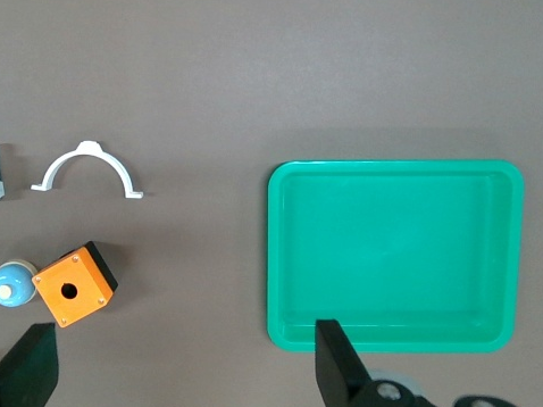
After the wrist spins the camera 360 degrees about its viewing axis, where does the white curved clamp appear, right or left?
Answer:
Left
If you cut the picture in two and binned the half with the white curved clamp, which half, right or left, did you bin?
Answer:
Left
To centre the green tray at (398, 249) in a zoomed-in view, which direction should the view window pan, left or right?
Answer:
Right
